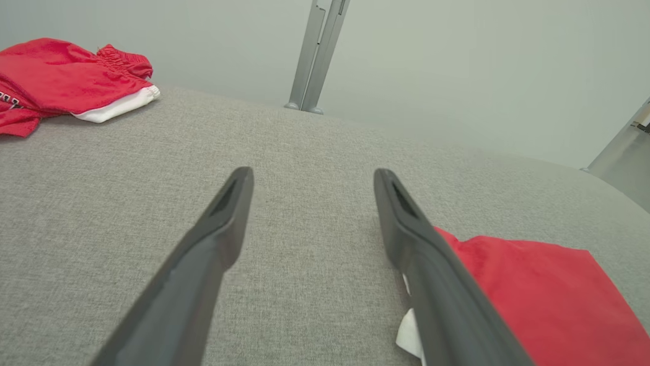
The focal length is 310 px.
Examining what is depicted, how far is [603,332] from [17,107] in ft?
1.727

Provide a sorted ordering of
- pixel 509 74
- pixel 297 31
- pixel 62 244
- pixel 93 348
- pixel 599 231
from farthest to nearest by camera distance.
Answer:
1. pixel 509 74
2. pixel 297 31
3. pixel 599 231
4. pixel 62 244
5. pixel 93 348

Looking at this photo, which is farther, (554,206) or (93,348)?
(554,206)

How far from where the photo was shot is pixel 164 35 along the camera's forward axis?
613 millimetres

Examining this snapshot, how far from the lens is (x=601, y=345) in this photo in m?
0.224

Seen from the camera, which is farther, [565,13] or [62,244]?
[565,13]

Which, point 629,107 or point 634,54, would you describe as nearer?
point 634,54

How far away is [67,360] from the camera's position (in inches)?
5.85

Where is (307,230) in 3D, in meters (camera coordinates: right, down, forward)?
(-0.014, 0.039, 0.256)

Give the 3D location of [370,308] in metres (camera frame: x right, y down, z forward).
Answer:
(0.032, 0.089, 0.223)

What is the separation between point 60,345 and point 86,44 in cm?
70.5

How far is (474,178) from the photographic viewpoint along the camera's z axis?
16.38 inches

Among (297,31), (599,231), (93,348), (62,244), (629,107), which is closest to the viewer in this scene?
(93,348)

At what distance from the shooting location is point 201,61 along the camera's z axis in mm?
659

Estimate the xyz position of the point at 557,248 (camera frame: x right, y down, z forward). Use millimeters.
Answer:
(217, 61, 296)

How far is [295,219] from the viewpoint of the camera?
0.858 feet

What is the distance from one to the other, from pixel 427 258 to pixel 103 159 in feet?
0.923

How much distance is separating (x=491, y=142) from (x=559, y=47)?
0.942 ft

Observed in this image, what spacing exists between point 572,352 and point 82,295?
12.39 inches

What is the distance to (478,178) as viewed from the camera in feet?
1.389

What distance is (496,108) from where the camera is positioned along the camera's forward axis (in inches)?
32.84

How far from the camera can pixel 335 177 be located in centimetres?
32.4

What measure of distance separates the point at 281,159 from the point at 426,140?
26.4cm
